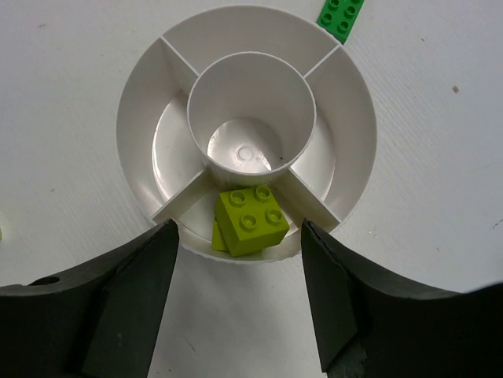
### Question for the scene: gripper goes 2 cm ahead in its facing direction — is the lime brick seen at (251, 221) still beyond it?
No.

### Suppose you drive the end effector forward by 15 cm. Would you still come up short of the dish seen at (158, 127)?
No.

### How far left or right of the fingertips is the dish seen at (158, 127)? Answer in centimeters. No need to be exact.
Left: 7 cm.

